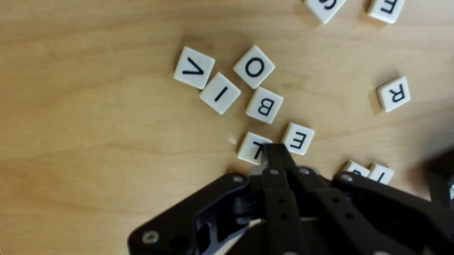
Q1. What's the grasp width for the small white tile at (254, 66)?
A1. 0.019 m

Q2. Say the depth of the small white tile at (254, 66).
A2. 0.150 m

